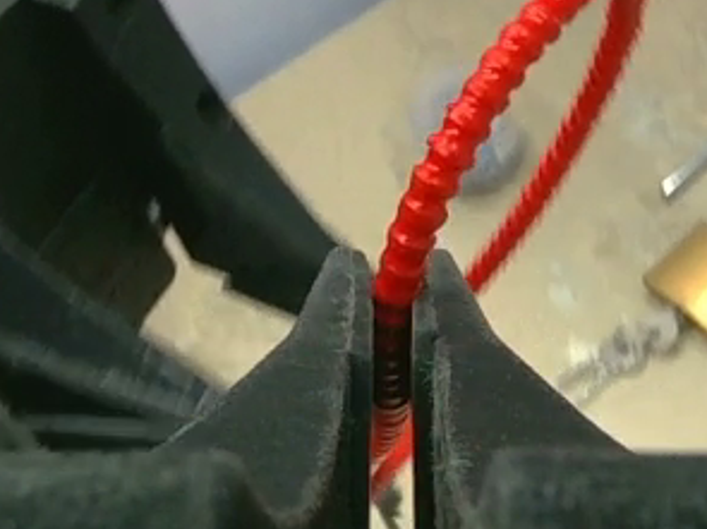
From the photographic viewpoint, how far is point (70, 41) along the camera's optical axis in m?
0.22

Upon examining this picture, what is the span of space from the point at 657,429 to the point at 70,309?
0.36 metres

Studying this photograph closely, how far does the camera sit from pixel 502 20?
68.4 centimetres

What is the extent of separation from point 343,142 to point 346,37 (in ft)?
0.32

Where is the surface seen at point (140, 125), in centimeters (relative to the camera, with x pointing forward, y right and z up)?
(22.8, -4.6, 3.1)

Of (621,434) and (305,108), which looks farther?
(305,108)

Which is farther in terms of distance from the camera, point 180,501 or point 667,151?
point 667,151

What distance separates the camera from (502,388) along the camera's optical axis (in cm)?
9.4

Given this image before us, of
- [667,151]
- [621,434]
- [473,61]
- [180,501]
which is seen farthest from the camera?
[473,61]

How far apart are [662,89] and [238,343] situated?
0.29 meters

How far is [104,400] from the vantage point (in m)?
0.23

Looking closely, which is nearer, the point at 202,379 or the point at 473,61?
the point at 202,379

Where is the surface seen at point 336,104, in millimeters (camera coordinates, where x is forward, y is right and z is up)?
(707, -11, 110)

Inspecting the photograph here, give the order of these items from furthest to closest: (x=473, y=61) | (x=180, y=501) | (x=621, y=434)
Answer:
(x=473, y=61)
(x=621, y=434)
(x=180, y=501)

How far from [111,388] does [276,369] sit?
12.3 centimetres

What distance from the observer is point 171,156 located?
23.0cm

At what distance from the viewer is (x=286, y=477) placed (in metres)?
0.07

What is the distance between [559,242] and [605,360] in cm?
7.7

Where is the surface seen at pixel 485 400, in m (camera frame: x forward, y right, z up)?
(0.091, 0.012, -0.012)

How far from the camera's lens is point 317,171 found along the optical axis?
26.83 inches

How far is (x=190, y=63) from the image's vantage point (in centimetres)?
22.9

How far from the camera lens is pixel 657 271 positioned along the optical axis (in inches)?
20.81

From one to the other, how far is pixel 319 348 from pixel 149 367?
0.12 meters
